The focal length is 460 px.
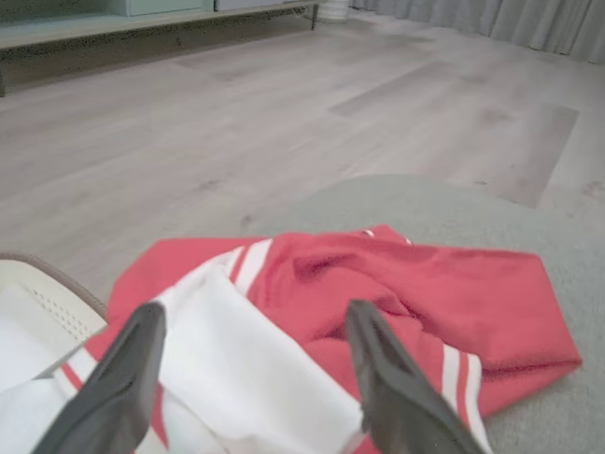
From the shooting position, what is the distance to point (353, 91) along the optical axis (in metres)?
1.86

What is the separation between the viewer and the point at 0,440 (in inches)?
5.93

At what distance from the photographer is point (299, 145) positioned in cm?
134.5

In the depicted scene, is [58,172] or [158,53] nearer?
[58,172]

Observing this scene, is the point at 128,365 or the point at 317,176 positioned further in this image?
the point at 317,176

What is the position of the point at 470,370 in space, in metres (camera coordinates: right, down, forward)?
(0.069, 0.059, 0.190)

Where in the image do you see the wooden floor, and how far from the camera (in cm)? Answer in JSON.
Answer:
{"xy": [27, 165], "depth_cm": 104.7}

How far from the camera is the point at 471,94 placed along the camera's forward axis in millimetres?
2017

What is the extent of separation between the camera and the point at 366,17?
335.4 cm

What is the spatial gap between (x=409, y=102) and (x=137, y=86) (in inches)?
39.17

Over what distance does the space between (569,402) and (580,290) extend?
9.7cm

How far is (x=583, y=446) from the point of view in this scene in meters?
0.18

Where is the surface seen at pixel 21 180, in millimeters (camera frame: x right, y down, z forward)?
(-639, -109, 992)

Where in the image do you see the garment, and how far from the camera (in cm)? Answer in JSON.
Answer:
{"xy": [401, 298], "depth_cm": 22.4}

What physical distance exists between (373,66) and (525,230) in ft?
6.68

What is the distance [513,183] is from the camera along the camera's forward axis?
132.2 centimetres

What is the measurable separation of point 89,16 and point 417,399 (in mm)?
1920

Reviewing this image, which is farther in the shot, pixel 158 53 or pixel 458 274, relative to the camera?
pixel 158 53

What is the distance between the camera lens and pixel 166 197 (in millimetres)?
1008
